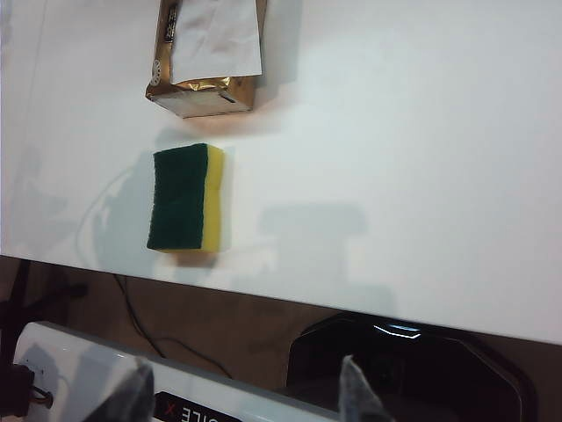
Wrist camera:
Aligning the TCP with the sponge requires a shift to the left.
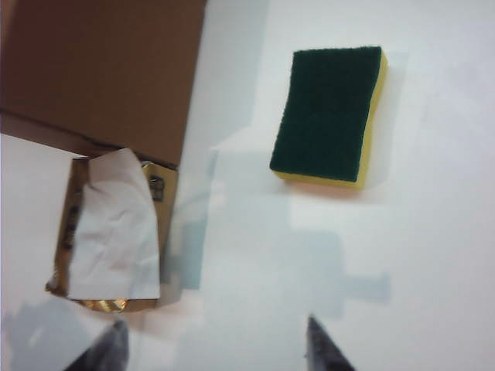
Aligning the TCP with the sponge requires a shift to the right.
